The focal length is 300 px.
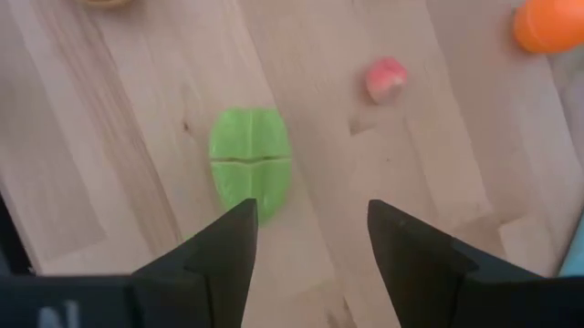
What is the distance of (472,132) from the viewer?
0.238 m

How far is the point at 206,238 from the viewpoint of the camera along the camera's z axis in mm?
70

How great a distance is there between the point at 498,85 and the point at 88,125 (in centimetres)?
31.4

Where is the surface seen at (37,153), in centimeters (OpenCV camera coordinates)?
(-16.8, -0.6, 19.4)

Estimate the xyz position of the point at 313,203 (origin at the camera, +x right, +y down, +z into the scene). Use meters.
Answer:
(0.016, 0.031, 0.220)

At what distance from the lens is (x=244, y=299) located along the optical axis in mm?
84

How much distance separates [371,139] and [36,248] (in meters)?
0.246

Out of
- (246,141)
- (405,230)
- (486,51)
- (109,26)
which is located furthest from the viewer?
(486,51)

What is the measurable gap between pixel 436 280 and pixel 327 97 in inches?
6.67

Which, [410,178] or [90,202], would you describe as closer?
[90,202]

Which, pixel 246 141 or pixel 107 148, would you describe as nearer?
pixel 246 141

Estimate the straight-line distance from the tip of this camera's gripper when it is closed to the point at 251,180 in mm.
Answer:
75

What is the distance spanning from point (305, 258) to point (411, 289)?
14.6cm

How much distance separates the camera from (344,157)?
0.223m

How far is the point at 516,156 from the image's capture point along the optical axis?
0.245 metres

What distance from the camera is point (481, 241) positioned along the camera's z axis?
241mm

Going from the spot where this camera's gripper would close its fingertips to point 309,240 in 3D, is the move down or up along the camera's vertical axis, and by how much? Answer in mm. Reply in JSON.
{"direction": "down", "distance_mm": 39}

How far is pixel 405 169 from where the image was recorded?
0.230 m

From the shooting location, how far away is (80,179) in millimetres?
198

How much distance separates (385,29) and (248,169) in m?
0.153

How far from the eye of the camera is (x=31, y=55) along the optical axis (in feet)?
0.630

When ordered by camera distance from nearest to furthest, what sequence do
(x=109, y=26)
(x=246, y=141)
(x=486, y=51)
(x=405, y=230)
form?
1. (x=405, y=230)
2. (x=246, y=141)
3. (x=109, y=26)
4. (x=486, y=51)

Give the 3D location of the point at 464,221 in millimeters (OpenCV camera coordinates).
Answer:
(140, 48, 238)

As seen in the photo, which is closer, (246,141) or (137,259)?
(246,141)

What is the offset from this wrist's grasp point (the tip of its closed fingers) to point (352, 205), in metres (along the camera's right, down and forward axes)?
(0.036, 0.014, 0.115)

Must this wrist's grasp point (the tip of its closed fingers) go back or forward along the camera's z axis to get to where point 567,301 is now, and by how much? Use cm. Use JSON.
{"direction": "back", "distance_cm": 6.9}

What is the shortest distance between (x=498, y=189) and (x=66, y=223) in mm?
328
